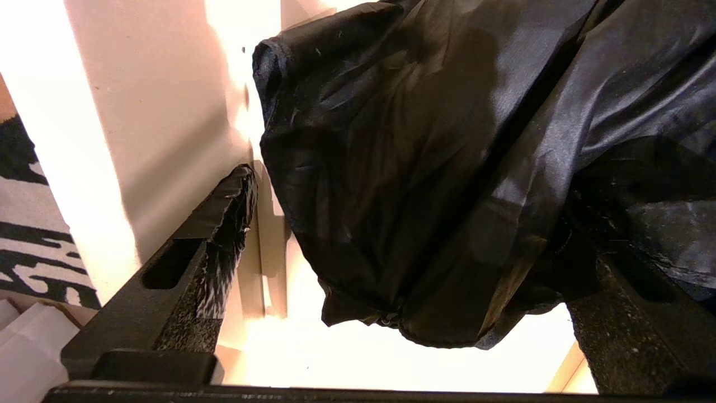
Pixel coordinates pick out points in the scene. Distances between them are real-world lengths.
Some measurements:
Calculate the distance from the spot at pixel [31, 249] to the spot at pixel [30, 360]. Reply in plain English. As the crow flies, the spot at pixel [31, 249] to the spot at pixel [30, 360] is 23.8 cm.
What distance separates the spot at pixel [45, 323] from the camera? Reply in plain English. Looking through the camera, the spot at pixel [45, 323] is about 81.2 cm away.
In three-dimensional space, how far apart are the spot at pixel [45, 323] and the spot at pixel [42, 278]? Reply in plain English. The straight-line distance between the spot at pixel [45, 323] and the spot at pixel [42, 278] is 10.4 cm.
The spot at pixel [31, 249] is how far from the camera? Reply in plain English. The camera's distance to the spot at pixel [31, 249] comes out to 77.2 cm.
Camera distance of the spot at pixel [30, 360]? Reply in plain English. In this image, the depth of the spot at pixel [30, 360] is roughly 76.5 cm.
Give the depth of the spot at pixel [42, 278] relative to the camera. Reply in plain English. Along the camera's viewing axis, the spot at pixel [42, 278] is 81.0 cm out.
